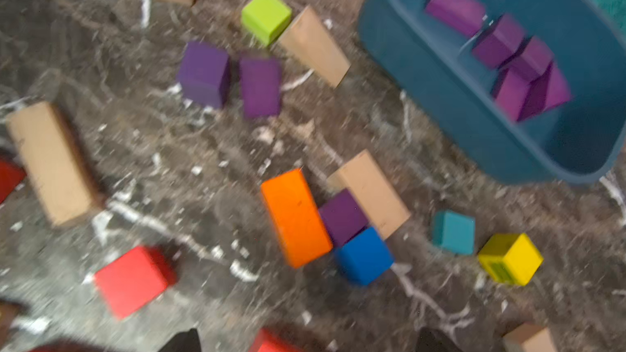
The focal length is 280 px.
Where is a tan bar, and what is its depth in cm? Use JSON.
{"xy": [377, 192], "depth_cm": 20.9}
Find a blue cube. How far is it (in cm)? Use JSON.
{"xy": [364, 256], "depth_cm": 19.6}
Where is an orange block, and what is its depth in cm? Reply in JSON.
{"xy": [294, 218], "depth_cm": 19.1}
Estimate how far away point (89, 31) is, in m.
0.21
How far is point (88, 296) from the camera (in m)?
0.18
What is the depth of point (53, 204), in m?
0.17
